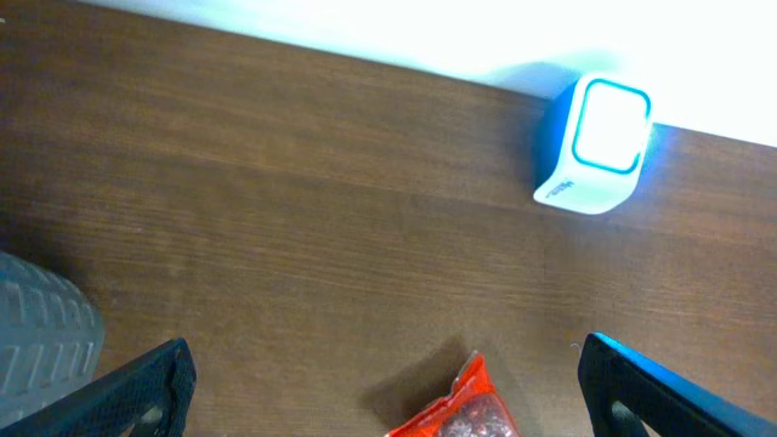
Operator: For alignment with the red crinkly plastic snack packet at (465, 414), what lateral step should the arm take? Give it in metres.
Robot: right: 0.064 m
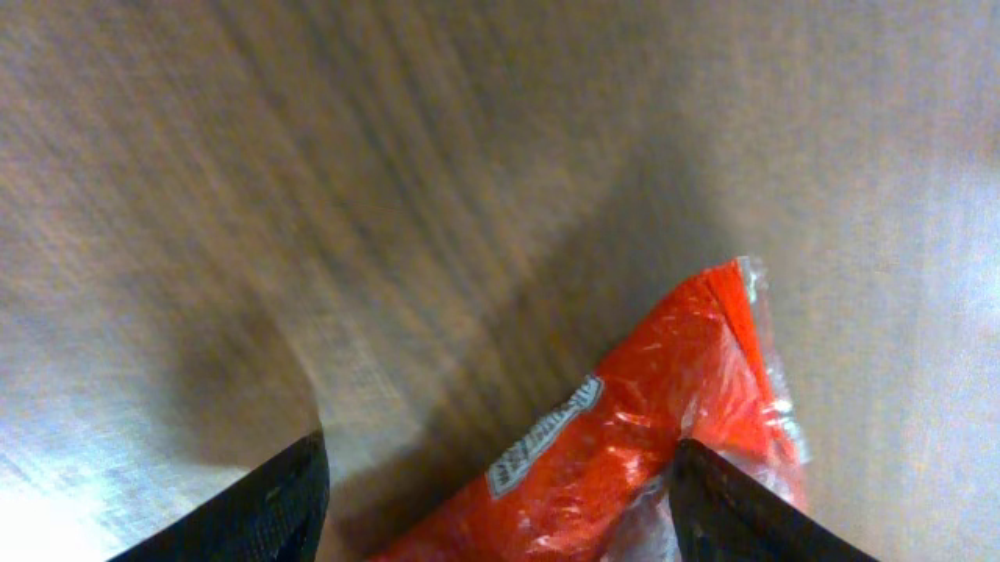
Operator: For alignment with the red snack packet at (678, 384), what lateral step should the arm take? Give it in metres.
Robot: right: 0.038 m
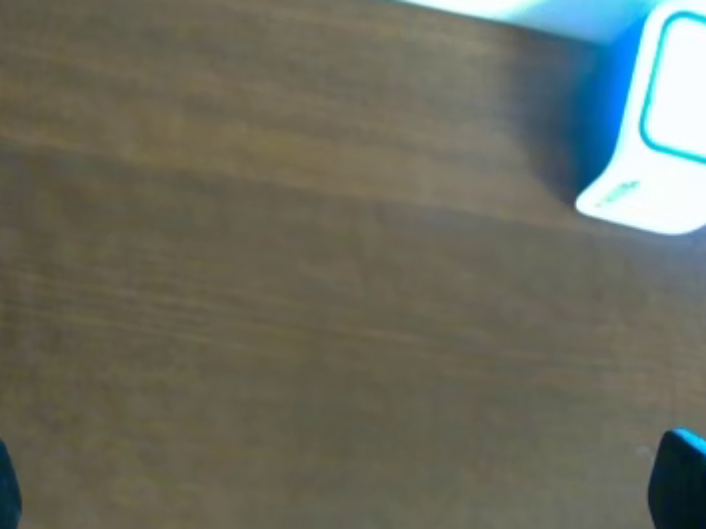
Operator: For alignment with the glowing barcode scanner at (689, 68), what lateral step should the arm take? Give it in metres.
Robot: right: 0.208 m
